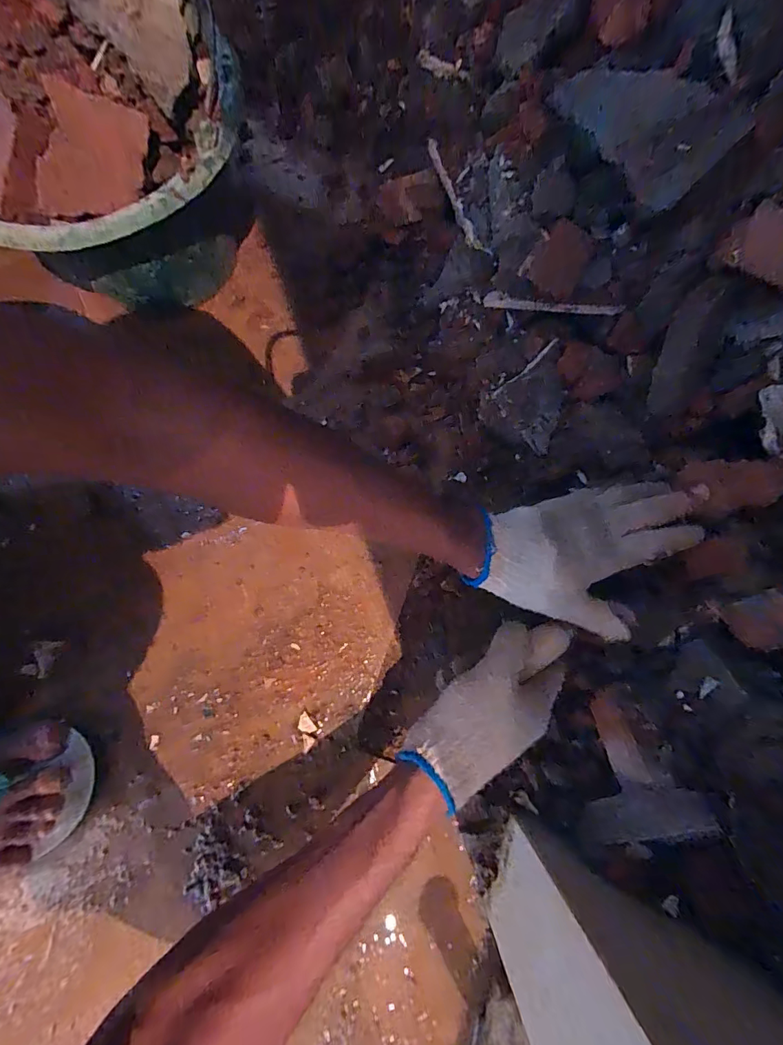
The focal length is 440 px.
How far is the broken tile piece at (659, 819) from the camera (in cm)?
33.9
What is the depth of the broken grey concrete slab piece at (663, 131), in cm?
31.5
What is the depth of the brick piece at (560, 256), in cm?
36.3
